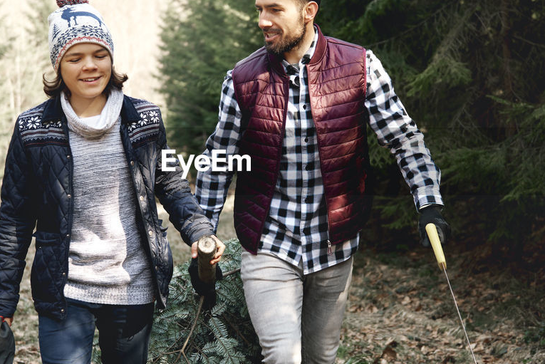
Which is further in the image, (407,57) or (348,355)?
(407,57)

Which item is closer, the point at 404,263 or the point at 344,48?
the point at 344,48

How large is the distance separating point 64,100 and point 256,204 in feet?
3.66

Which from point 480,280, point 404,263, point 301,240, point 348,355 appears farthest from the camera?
point 404,263

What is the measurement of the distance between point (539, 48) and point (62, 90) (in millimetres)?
6096

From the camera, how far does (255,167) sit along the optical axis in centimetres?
320

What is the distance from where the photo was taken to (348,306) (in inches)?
304

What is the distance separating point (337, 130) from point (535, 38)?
16.8 feet

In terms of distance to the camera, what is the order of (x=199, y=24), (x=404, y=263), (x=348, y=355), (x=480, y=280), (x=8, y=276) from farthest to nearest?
(x=199, y=24), (x=404, y=263), (x=480, y=280), (x=348, y=355), (x=8, y=276)

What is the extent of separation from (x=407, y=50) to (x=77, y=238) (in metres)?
6.19

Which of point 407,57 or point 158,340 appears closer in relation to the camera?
point 158,340

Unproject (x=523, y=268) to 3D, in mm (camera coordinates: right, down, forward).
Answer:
(3100, 1061, 7253)

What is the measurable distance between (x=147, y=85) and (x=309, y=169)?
210 feet

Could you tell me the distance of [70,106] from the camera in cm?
284

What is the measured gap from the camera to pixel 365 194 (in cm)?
341

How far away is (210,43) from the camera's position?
17.6 metres

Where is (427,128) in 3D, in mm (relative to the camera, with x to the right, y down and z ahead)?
(2032, -702, 7618)

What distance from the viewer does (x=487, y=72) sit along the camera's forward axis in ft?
23.9

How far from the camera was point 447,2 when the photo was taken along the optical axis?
7.59m

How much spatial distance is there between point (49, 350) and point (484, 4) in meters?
6.54

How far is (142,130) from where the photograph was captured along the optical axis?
2.89 m

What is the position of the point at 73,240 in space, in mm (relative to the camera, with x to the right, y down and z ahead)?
(-933, 272, 2764)

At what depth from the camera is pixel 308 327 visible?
3.33 metres
